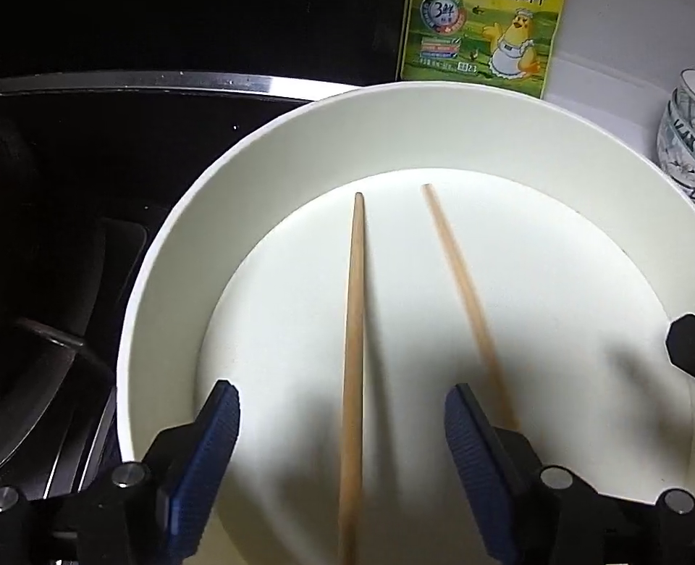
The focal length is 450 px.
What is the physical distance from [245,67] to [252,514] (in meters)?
0.323

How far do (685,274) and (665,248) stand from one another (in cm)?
2.0

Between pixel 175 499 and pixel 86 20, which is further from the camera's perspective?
pixel 86 20

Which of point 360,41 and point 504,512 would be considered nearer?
point 504,512

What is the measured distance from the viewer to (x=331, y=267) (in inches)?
8.86

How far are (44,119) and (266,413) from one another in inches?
14.14

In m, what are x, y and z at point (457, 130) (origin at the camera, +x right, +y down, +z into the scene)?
(0.063, -0.087, 0.239)

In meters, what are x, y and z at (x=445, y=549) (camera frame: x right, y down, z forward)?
(0.041, 0.112, 0.159)

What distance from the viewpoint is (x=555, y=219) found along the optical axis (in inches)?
9.80

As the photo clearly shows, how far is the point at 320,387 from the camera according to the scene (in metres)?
0.194

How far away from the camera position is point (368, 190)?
24.9cm

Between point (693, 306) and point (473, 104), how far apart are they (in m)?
0.174

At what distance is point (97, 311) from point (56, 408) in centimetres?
5.5

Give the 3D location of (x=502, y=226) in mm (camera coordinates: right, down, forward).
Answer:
(89, -32, 243)

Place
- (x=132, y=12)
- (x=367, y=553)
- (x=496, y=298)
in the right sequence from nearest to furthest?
(x=367, y=553), (x=496, y=298), (x=132, y=12)

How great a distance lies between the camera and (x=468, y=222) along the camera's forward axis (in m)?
0.243

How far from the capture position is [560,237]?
9.54 inches

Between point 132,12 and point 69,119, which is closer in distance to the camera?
point 132,12

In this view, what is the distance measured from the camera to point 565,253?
23.7 centimetres

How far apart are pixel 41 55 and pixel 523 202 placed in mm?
471

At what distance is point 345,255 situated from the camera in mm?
229

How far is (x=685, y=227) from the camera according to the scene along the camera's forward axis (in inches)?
7.68

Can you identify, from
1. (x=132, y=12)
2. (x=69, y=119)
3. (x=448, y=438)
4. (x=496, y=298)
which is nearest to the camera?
(x=448, y=438)
